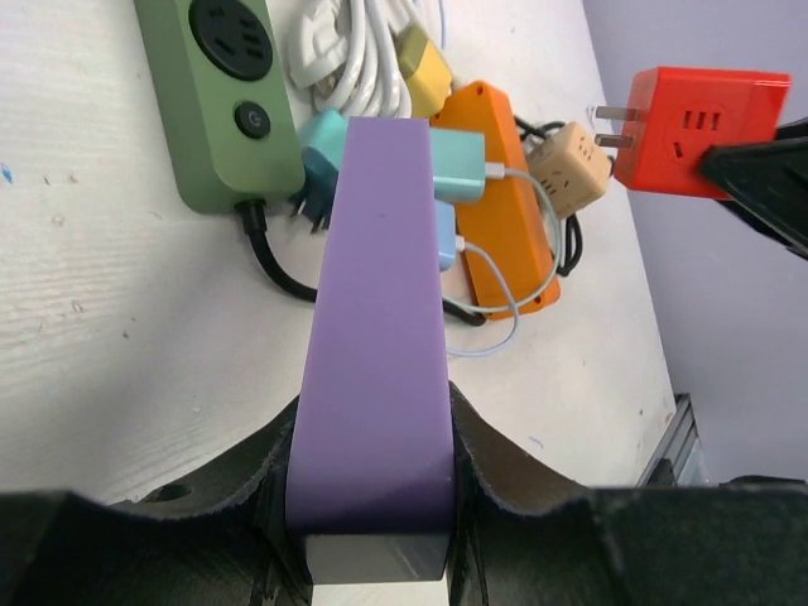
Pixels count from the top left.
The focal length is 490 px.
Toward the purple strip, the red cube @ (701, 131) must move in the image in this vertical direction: down.
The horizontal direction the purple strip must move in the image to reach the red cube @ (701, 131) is right.
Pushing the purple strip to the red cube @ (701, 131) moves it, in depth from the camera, farther
